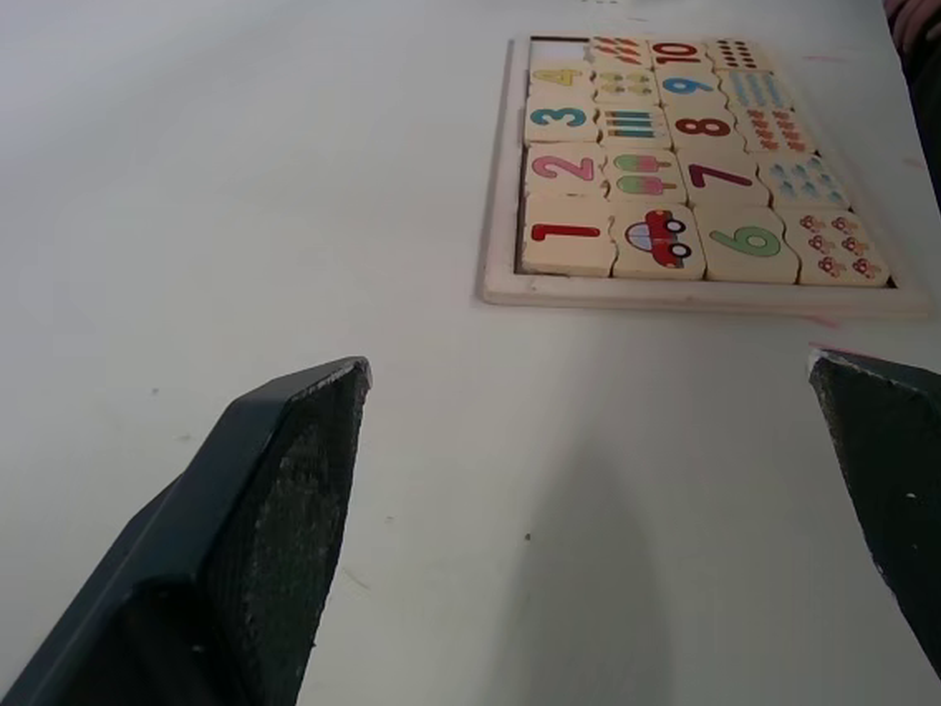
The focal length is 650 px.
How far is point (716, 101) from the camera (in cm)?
27.3
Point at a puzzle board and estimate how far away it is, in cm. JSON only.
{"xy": [668, 176], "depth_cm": 23.0}
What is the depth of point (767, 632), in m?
0.121
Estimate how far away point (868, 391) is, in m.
0.087
